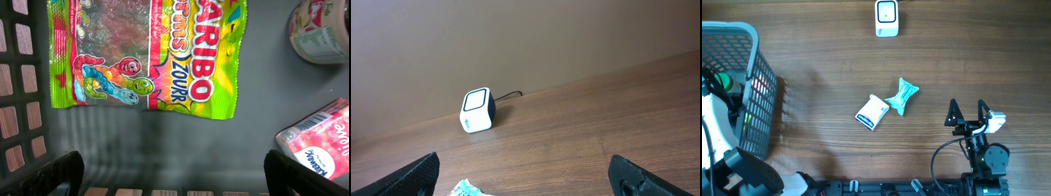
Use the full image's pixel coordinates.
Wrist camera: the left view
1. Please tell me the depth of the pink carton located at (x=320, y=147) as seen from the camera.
15.5 centimeters
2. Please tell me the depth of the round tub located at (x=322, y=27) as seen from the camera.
12.2 centimeters
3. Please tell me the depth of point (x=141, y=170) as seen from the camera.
18.6 centimeters
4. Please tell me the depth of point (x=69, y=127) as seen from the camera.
18.4 centimeters
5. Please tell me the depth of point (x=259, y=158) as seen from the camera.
17.9 centimeters
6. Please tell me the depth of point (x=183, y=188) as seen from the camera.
18.2 centimeters
